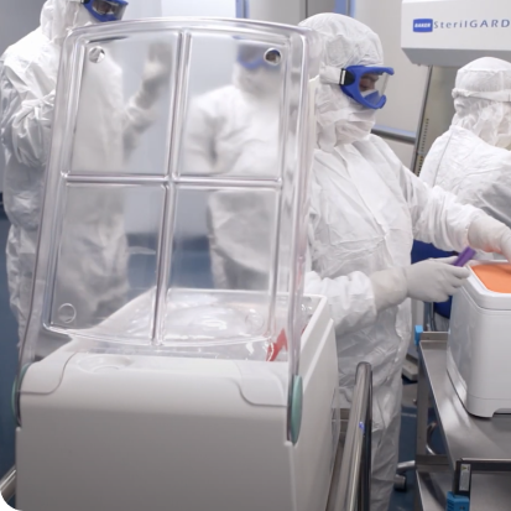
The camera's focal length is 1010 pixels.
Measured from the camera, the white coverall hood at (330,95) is 2.29m away.
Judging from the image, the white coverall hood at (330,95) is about 0.29m long.
